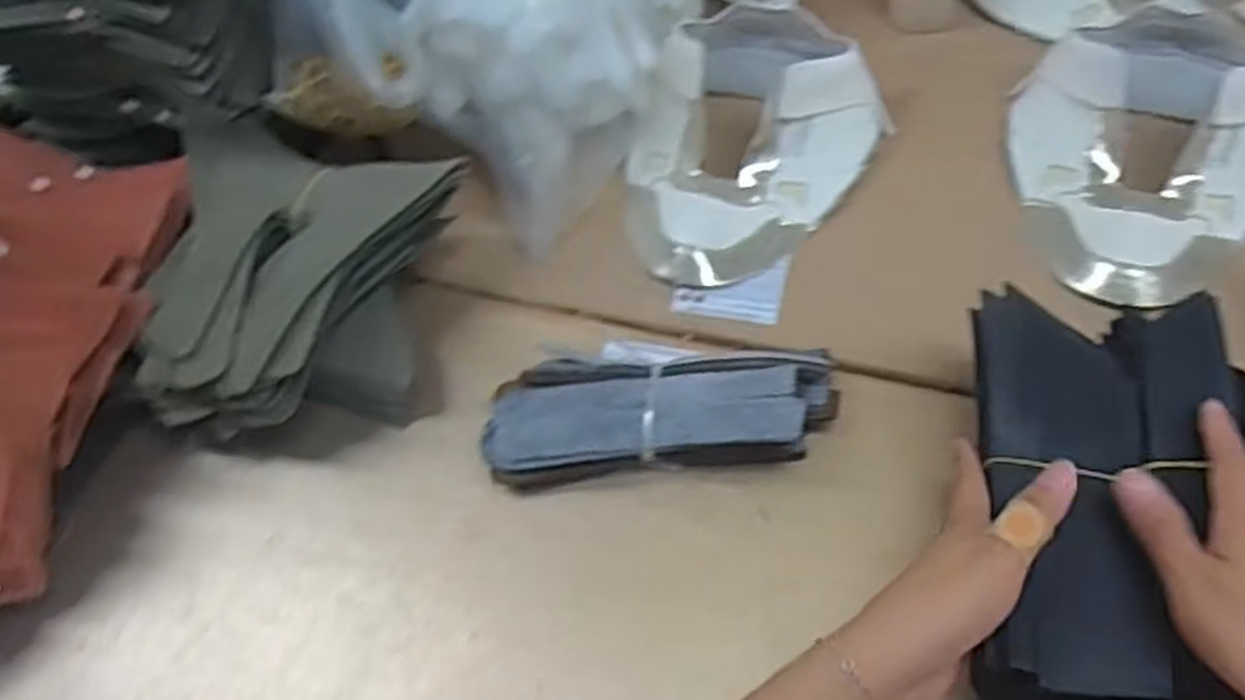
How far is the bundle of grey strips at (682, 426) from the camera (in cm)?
56.5
